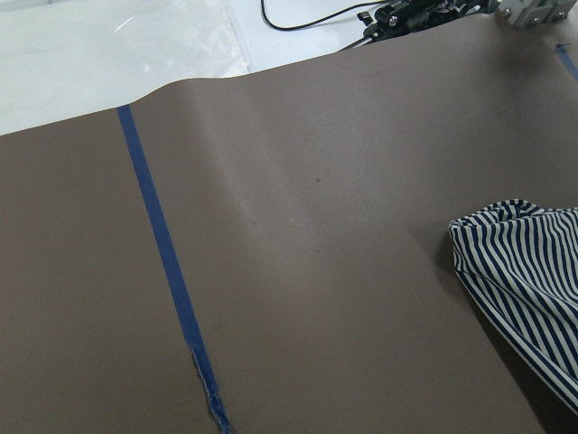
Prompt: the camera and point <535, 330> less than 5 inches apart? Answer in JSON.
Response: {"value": false}

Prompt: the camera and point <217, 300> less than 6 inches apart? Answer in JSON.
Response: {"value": false}

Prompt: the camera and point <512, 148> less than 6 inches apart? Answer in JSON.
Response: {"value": false}

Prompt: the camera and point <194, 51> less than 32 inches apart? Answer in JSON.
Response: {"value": true}

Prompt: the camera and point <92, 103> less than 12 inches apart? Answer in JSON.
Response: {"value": false}

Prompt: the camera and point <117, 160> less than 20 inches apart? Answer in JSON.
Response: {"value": true}

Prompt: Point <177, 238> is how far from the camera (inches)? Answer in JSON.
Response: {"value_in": 11.5}

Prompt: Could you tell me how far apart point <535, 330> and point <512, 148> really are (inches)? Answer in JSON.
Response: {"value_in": 6.1}

